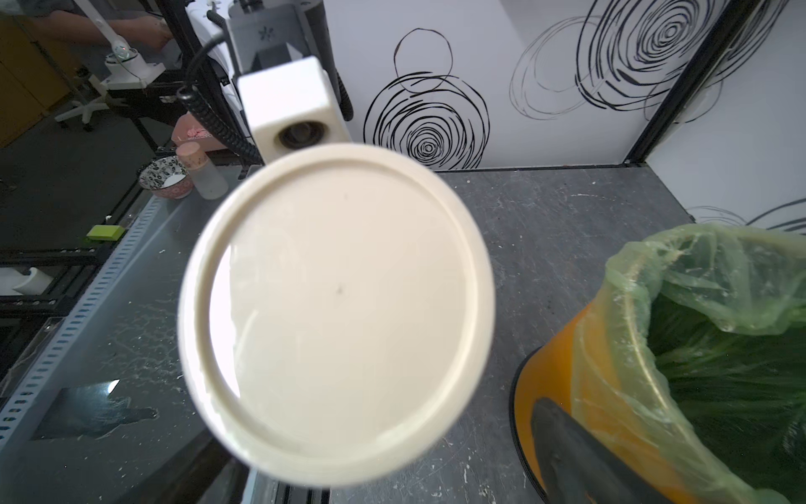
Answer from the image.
**At what distance from the camera does the cream lid located at 337,300 appear? Answer in inches.**
2.8 inches

**Work out how far left or right the cream lid located at 337,300 is from the claw. Answer in inches.**
Left: 0.6 inches

**To center the gripper's aim on the cream lid located at 337,300, which vertical direction in the camera picture?**
Up

